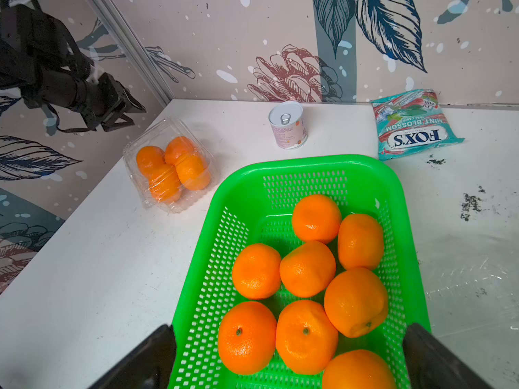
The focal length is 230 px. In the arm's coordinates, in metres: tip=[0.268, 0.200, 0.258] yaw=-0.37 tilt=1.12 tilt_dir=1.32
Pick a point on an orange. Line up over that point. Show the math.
Orange: pixel (358, 387)
Going straight down, the gripper lands at: (333, 367)
Gap right in the picture ~ 0.023 m
Gap up in the picture ~ -0.016 m
Picture right, in the arm's axes = (cos(yaw), sin(yaw)) = (cos(-0.37), sin(-0.37)) = (0.932, -0.362)
Picture up, in the arm's axes = (-sin(yaw), cos(yaw)) = (0.362, 0.932)
Move = gap right * picture right + gap up * picture up = 0.023 * (0.932, -0.362) + (-0.016) * (0.362, 0.932) = (0.016, -0.023) m
Target = tip + move = (0.268, 0.200) + (0.016, -0.023) = (0.284, 0.177) m
Distance to move = sqrt(0.016**2 + (-0.023)**2) = 0.028 m
Already lined up (within 0.02 m)? 0.028 >= 0.02, so no
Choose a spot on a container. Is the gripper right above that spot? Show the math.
Container: pixel (188, 178)
Going straight down, the gripper lands at: (333, 367)
Gap right in the picture ~ -0.252 m
Gap up in the picture ~ 0.292 m
Picture right, in the arm's axes = (cos(yaw), sin(yaw)) = (cos(-0.37), sin(-0.37)) = (0.932, -0.362)
Picture up, in the arm's axes = (-sin(yaw), cos(yaw)) = (0.362, 0.932)
Move = gap right * picture right + gap up * picture up = -0.252 * (0.932, -0.362) + 0.292 * (0.362, 0.932) = (-0.129, 0.363) m
Target = tip + move = (0.268, 0.200) + (-0.129, 0.363) = (0.139, 0.563) m
Distance to move = sqrt((-0.129)**2 + 0.363**2) = 0.385 m
Lined up (within 0.02 m)? 0.385 >= 0.02, so no
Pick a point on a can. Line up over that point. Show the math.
Can: pixel (285, 116)
Going straight down, the gripper lands at: (333, 367)
Gap right in the picture ~ -0.056 m
Gap up in the picture ~ 0.405 m
Picture right, in the arm's axes = (cos(yaw), sin(yaw)) = (cos(-0.37), sin(-0.37)) = (0.932, -0.362)
Picture up, in the arm's axes = (-sin(yaw), cos(yaw)) = (0.362, 0.932)
Move = gap right * picture right + gap up * picture up = -0.056 * (0.932, -0.362) + 0.405 * (0.362, 0.932) = (0.094, 0.398) m
Target = tip + move = (0.268, 0.200) + (0.094, 0.398) = (0.362, 0.598) m
Distance to move = sqrt(0.094**2 + 0.398**2) = 0.409 m
Already lined up (within 0.02 m)? 0.409 >= 0.02, so no
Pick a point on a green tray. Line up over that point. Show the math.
Green tray: pixel (257, 196)
Going straight down, the gripper lands at: (333, 367)
Gap right in the picture ~ -0.102 m
Gap up in the picture ~ 0.224 m
Picture right, in the arm's axes = (cos(yaw), sin(yaw)) = (cos(-0.37), sin(-0.37)) = (0.932, -0.362)
Picture up, in the arm's axes = (-sin(yaw), cos(yaw)) = (0.362, 0.932)
Move = gap right * picture right + gap up * picture up = -0.102 * (0.932, -0.362) + 0.224 * (0.362, 0.932) = (-0.014, 0.246) m
Target = tip + move = (0.268, 0.200) + (-0.014, 0.246) = (0.254, 0.446) m
Distance to move = sqrt((-0.014)**2 + 0.246**2) = 0.246 m
Already lined up (within 0.02 m)? 0.246 >= 0.02, so no
